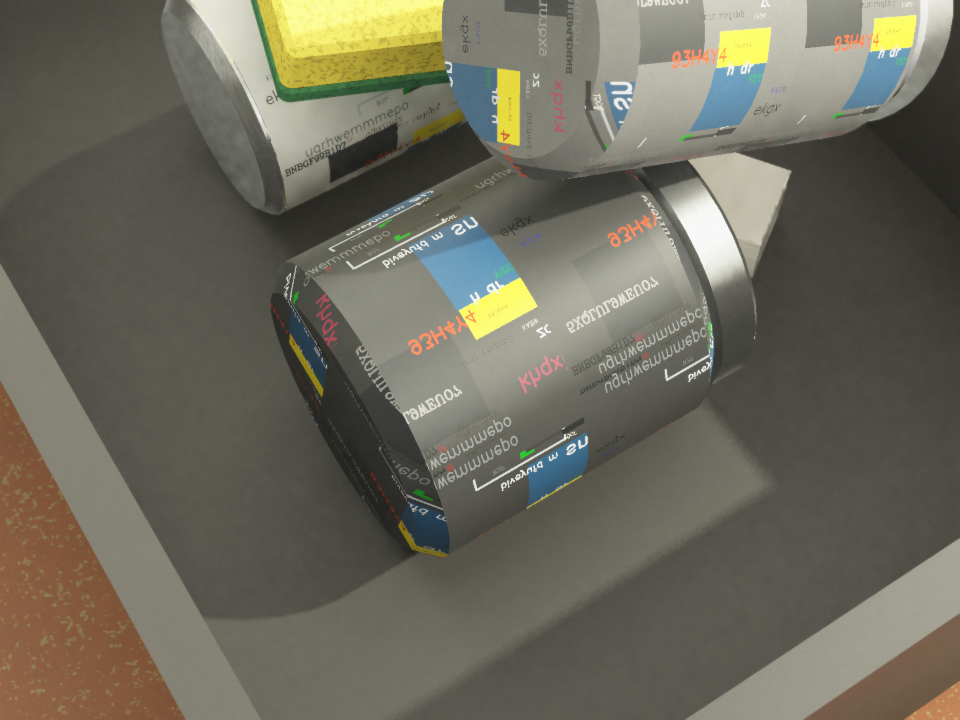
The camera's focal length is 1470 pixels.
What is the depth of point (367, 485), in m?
0.403
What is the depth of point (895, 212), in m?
0.482
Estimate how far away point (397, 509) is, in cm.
38.2
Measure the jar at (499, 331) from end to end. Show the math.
Real size ~ 12.8 cm
Edge pixels: (322, 433), (720, 206)
Apparent size = sqrt((720 - 322)**2 + (433 - 206)**2) = 458 px
